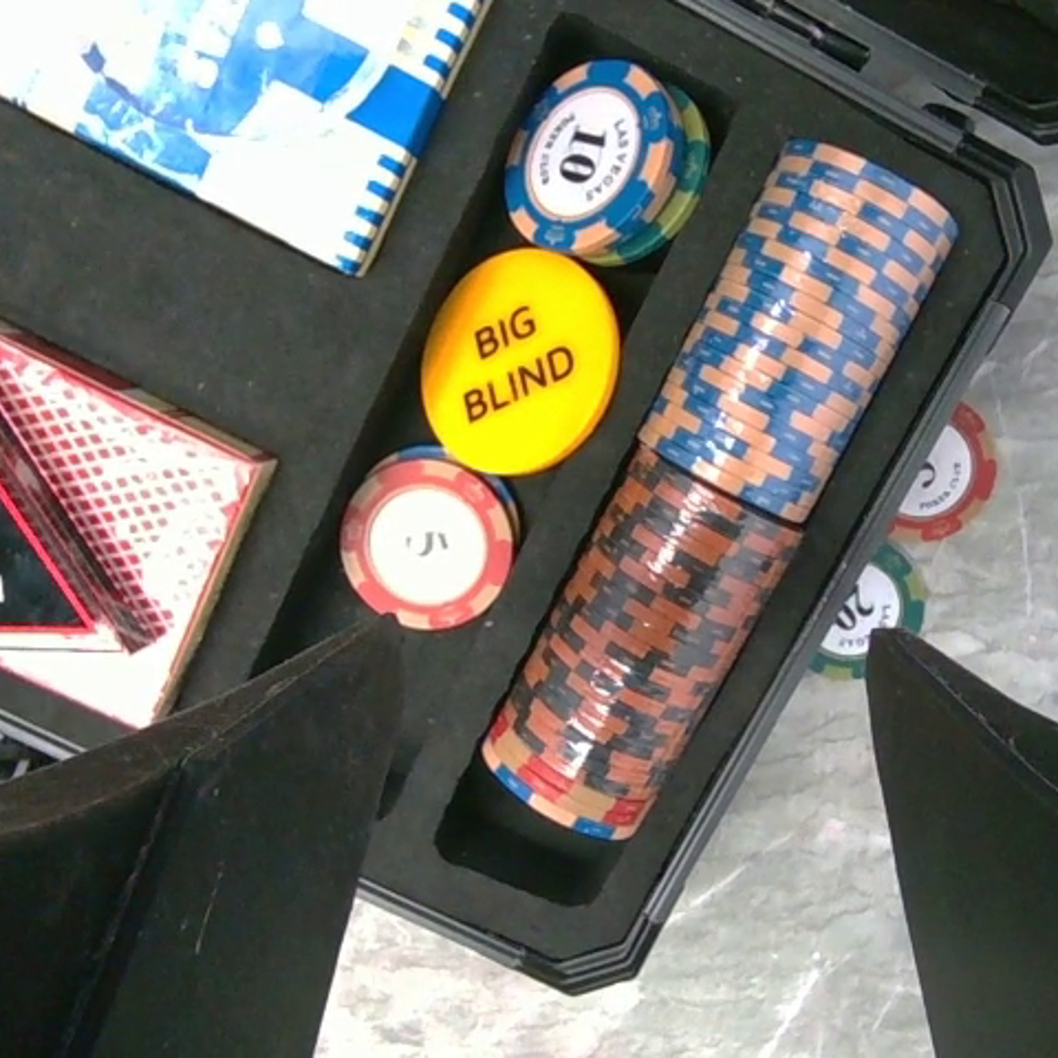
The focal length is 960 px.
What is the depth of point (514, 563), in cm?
22.0
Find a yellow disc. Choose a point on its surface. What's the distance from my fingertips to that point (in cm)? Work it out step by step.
Where the fingertips would meet: at (630, 645), depth: about 14.9 cm
Yellow disc: at (523, 336), depth: about 20.2 cm
Forward = object depth - fingertip depth = 20.2 - 14.9 = 5.3 cm
Right of the fingertips: about -2.5 cm
Down from the fingertips: about -5.8 cm
Total distance = sqrt(forward^2 + right^2 + down^2) = sqrt(5.3^2 + (-2.5)^2 + (-5.8)^2) = 8.2 cm
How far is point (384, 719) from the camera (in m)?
0.141
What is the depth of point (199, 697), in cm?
20.9
